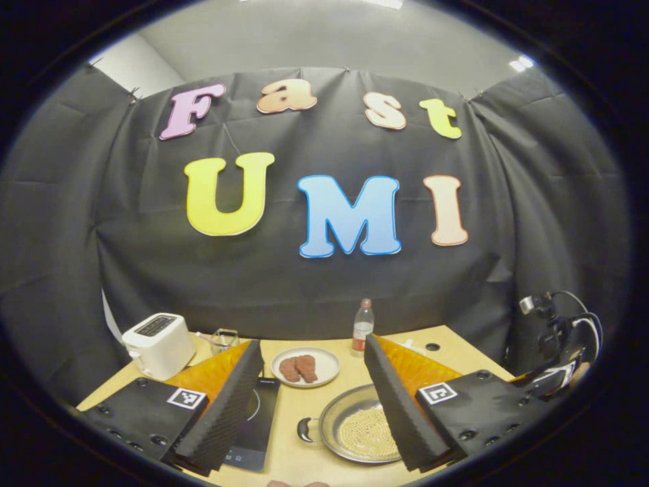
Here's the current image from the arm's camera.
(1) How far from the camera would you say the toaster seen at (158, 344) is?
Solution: 39.9 cm
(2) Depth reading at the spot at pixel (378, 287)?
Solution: 77.1 cm
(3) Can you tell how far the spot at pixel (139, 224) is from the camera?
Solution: 65.3 cm
